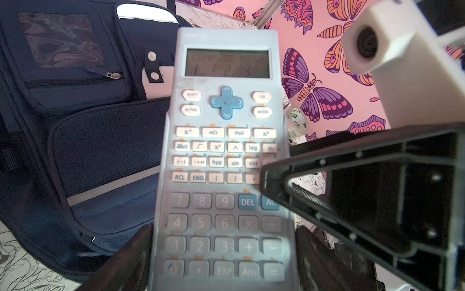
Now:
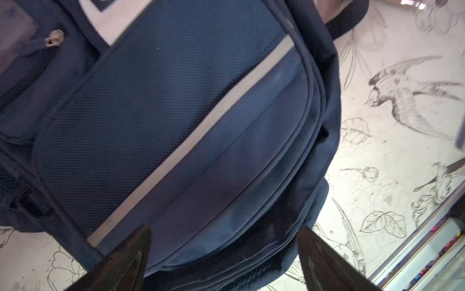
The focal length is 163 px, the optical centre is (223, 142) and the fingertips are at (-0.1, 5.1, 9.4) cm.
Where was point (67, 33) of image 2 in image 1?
[122, 78]
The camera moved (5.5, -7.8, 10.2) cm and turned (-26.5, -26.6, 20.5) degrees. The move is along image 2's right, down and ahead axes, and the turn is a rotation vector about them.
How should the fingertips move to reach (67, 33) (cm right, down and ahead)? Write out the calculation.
Same point in image 1: (122, 78)
Lens distortion: small
Without the rotation = (122, 78) rotated by (26.5, 26.6, -20.5) degrees = (166, 26)
Shift in x = 166 - 67 = 99 px
Pixels from centre = 166 - 223 = -57 px
Depth = (focal length * move right - pixels from centre * move ahead) / shift = (163 * 5.5 - (-57) * 10.2) / 99 = (896.5 - (-581.4)) / 99 = 1477.9 / 99 = 14.9 cm
Right of the camera ≈ -14.3 cm
Down from the camera ≈ -9.3 cm
Offset = (right, down, depth) - fingertips = (-14.3, -9.3, 14.9) - (-0.1, 5.1, 9.4) = (-14.2, -14.4, 5.5) cm
Between the fingers? no
